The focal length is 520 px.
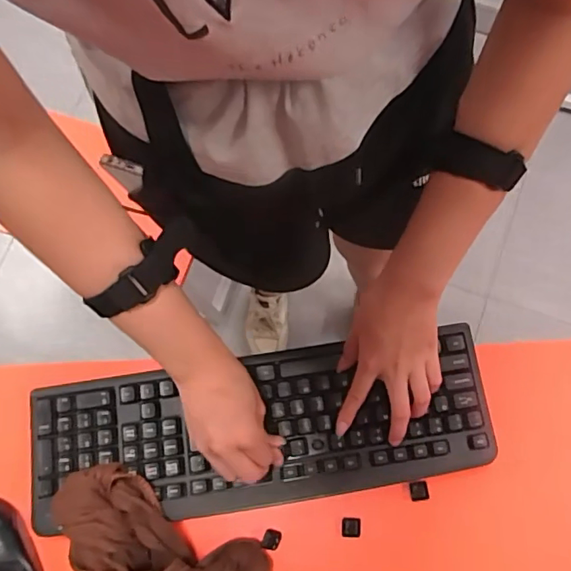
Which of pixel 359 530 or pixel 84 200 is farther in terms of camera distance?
pixel 359 530

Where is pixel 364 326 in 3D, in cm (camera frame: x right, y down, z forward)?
(7.0, 3.7, 44.1)

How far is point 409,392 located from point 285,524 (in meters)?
0.18

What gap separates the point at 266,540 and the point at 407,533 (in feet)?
0.45

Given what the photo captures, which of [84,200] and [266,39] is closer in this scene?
[266,39]

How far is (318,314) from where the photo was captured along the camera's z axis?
4.382ft

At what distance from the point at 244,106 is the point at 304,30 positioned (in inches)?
3.13

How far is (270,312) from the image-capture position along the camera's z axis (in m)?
1.27

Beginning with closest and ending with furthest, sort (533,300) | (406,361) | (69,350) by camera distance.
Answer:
(406,361) < (533,300) < (69,350)

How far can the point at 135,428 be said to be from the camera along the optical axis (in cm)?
51.1

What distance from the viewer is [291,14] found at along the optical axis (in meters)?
0.28

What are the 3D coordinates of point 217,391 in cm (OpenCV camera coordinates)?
(-5.3, 8.7, 42.0)

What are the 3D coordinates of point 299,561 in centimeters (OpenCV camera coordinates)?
(1.4, 26.6, 47.9)

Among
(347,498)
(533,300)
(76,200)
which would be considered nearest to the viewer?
(76,200)

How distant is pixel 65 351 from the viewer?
150.5cm

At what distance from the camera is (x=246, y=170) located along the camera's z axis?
38.6 centimetres

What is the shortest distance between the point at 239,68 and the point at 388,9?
0.298ft

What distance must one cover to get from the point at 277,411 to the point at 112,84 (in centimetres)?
29.7

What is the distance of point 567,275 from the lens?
4.441 ft

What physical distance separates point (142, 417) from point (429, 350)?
28.4cm

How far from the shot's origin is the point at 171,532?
1.525 feet

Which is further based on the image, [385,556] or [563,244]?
[563,244]

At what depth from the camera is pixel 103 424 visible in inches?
20.33
